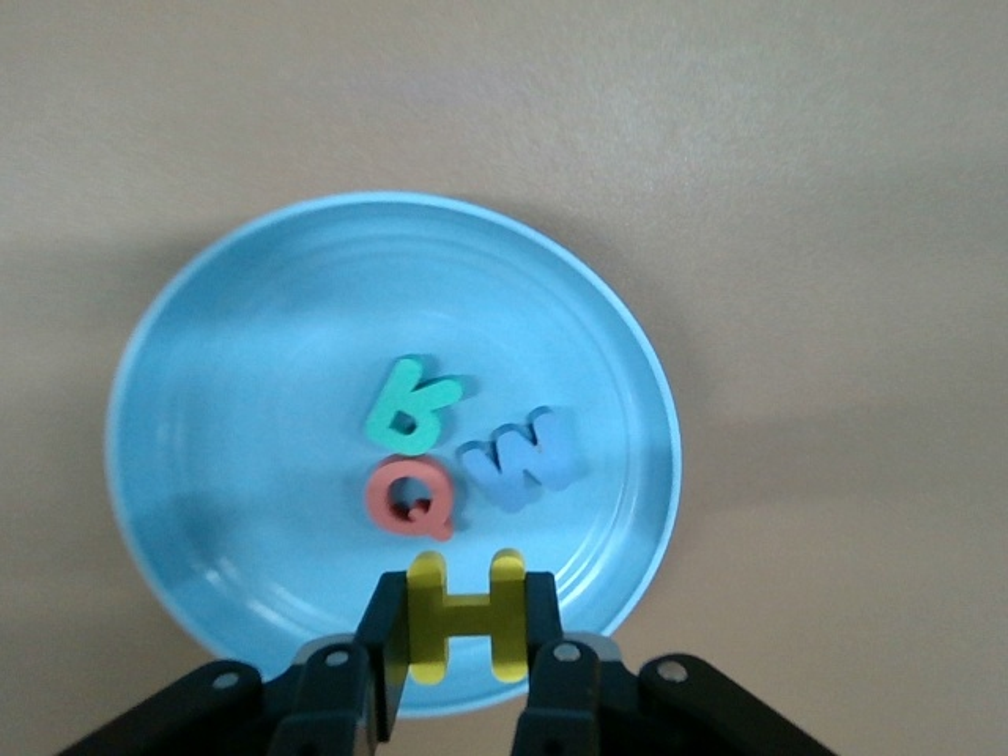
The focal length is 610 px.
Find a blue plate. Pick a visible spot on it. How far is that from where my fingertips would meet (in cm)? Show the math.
Where the fingertips would meet: at (467, 602), depth ≈ 16.4 cm
Blue plate: at (257, 363), depth ≈ 21.8 cm
Ahead = object depth − fingertip depth = 21.8 − 16.4 = 5.4 cm
Right of the fingertips ≈ -7.9 cm
Down from the fingertips ≈ -6.6 cm
Total distance = √(ahead² + right² + down²) = √(5.4² + (-7.9)² + (-6.6)²) = 11.6 cm
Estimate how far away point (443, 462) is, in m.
0.231
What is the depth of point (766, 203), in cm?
21.4
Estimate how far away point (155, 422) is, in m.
0.212
